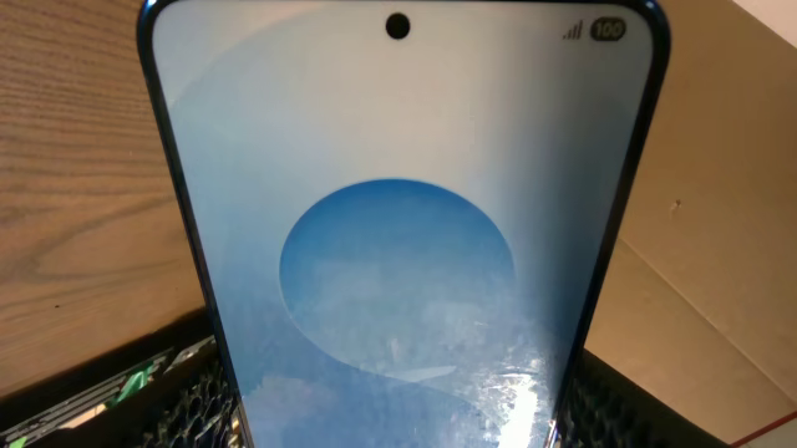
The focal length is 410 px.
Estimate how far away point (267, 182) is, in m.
0.067
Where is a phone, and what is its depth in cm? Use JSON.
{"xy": [402, 136], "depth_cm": 6.3}
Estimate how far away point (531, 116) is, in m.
0.060
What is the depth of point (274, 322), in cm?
7.8
